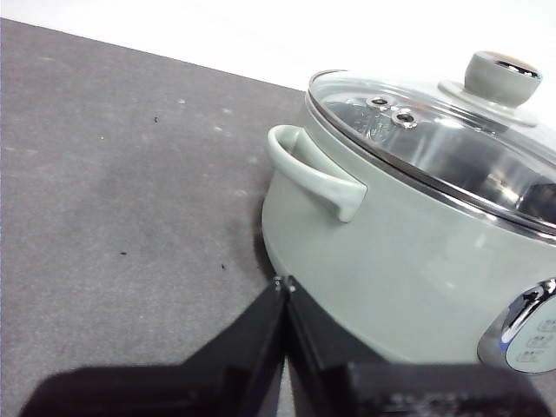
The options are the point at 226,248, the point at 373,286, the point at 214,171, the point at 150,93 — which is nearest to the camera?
the point at 373,286

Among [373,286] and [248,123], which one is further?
[248,123]

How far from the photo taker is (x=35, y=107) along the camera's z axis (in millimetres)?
432

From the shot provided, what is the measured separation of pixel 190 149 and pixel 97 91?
0.17 meters

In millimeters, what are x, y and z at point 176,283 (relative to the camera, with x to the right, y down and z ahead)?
(-78, 54, 285)

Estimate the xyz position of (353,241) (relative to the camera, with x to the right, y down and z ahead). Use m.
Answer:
(0.040, 0.019, 0.230)

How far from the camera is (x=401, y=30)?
76.8 cm

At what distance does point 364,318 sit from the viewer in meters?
0.24

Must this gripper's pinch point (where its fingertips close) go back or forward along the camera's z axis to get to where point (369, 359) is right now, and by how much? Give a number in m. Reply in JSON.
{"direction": "back", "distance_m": 0.053}

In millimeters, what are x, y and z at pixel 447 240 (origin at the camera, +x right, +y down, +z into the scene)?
(83, 16, 201)

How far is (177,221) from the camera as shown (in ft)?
1.12

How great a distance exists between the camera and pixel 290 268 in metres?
0.28

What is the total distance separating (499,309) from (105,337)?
222 millimetres

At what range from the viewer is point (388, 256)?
21.9cm

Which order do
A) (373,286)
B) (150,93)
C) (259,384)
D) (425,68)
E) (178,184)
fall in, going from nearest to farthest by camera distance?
(259,384), (373,286), (178,184), (150,93), (425,68)

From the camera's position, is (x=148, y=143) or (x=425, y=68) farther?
(x=425, y=68)

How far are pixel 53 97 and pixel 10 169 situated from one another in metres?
0.16

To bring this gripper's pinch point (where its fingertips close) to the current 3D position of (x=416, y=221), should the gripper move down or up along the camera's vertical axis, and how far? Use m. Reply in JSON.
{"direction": "up", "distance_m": 0.020}

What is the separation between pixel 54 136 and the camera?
395 mm

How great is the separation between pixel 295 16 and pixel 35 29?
43.4 centimetres

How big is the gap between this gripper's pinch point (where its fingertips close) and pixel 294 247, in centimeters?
13.6

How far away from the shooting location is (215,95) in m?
0.62

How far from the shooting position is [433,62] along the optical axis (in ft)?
2.68

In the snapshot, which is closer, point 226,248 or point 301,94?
point 226,248

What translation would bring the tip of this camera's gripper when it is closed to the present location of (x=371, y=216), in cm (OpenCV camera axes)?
(4.8, -2.3, 8.6)

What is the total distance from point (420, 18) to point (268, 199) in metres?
0.63

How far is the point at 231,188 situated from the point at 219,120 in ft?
0.57
